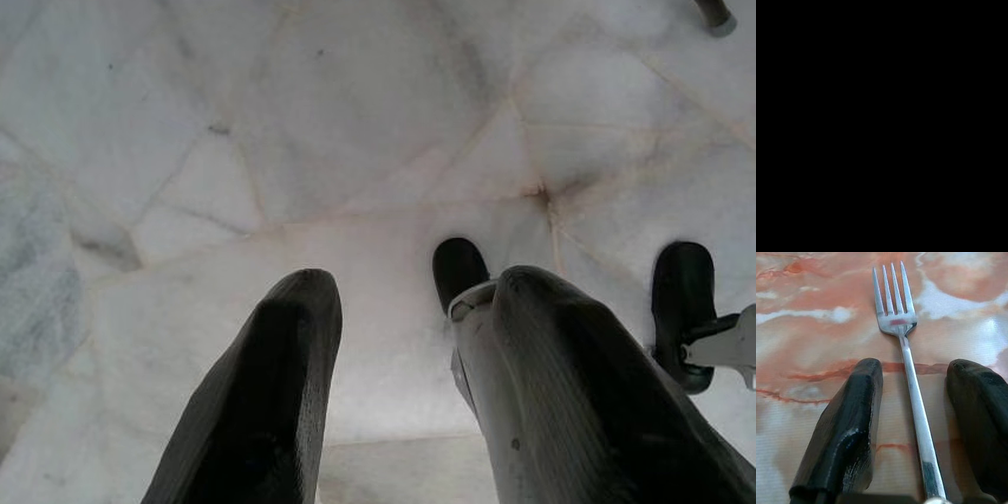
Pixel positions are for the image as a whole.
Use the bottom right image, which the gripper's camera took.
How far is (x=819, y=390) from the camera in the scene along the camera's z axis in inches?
4.53

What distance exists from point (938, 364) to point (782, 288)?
146 mm

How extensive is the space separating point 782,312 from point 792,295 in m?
0.021

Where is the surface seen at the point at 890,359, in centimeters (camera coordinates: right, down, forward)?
(0.4, -1.0, 11.7)

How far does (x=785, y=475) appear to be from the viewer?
0.087 m

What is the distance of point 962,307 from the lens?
13.1 cm

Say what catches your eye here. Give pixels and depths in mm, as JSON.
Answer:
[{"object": "fork", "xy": [904, 356], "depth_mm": 111}]

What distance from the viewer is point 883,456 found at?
0.085 m

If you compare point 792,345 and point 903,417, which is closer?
point 903,417

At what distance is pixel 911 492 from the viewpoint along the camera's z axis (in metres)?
0.076

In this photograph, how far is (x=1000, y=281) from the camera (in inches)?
5.65

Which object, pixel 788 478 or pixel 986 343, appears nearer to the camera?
pixel 788 478

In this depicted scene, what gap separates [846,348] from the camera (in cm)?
12.6

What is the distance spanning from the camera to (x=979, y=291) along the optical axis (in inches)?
5.46

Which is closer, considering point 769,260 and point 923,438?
point 923,438

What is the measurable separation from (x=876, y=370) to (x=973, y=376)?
3.8cm

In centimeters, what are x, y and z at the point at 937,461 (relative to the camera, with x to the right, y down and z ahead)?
(2.1, 3.2, 8.0)

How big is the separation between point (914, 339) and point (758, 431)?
3.68 inches
